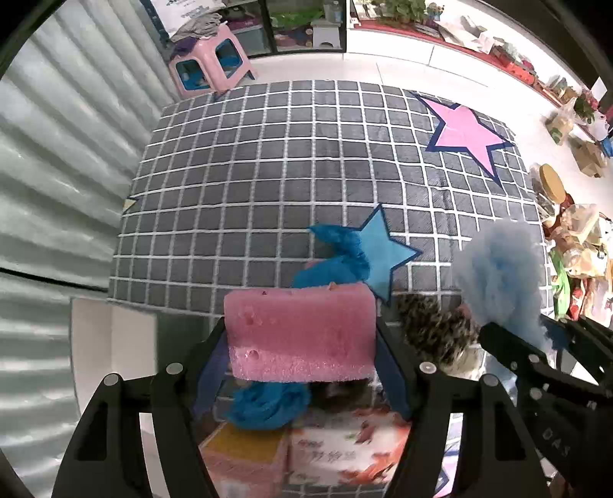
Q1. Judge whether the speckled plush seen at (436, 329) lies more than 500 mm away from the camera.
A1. No

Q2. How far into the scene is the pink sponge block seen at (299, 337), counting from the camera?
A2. Somewhere near 101 mm.

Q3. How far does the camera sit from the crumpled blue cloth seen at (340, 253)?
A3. Looks like 256 mm.

